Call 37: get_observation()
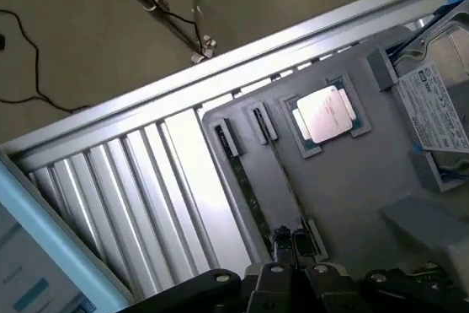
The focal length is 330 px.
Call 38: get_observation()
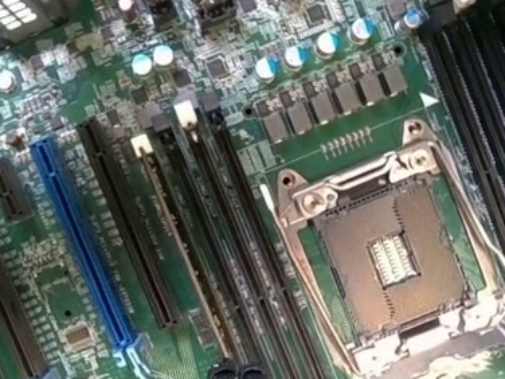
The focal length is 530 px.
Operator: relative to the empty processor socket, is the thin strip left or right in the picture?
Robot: left
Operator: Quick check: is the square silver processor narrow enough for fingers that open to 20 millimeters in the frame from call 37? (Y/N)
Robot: N
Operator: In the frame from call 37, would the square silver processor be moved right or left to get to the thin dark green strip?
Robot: left
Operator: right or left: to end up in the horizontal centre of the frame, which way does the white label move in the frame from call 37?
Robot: left
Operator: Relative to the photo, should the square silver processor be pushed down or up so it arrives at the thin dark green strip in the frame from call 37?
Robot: down
